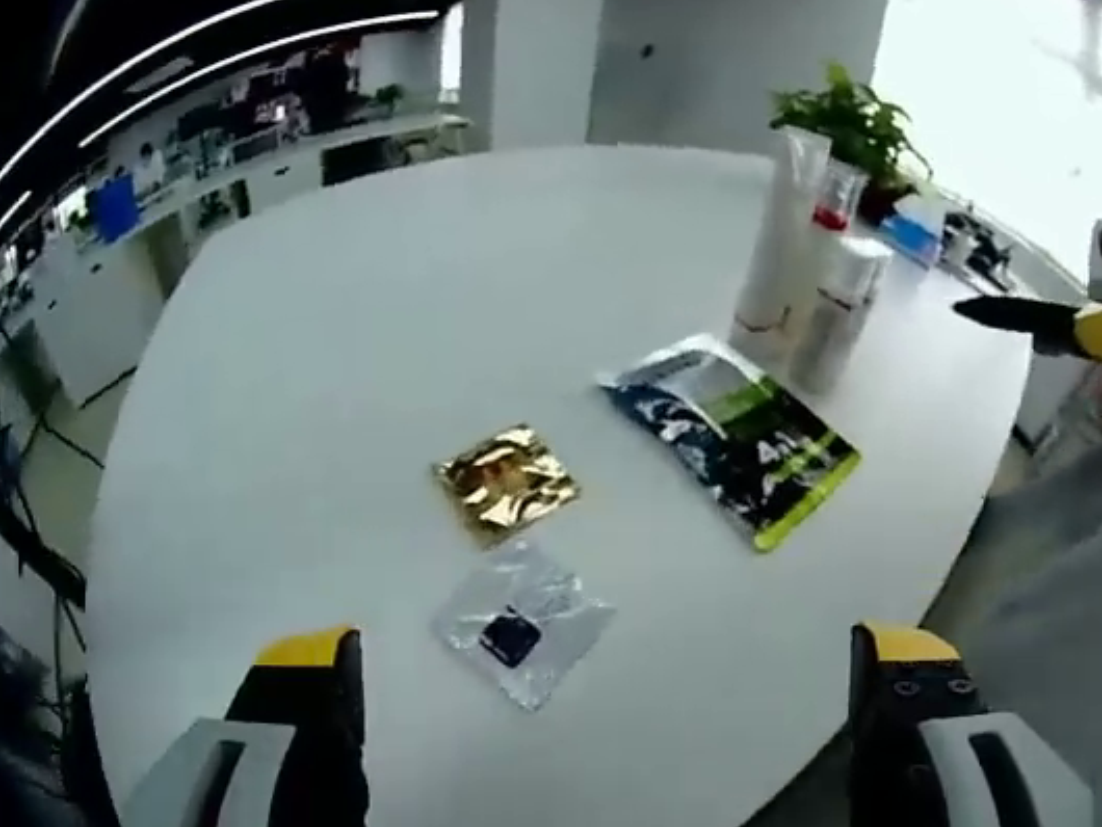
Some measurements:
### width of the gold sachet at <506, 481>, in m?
0.059 m.

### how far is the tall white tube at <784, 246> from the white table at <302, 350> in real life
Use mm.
386 mm.

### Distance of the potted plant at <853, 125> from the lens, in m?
0.665 m.

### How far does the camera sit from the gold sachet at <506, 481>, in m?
0.238 m.

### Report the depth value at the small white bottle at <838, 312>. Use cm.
25.6 cm.

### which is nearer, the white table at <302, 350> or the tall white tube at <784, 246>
The tall white tube.

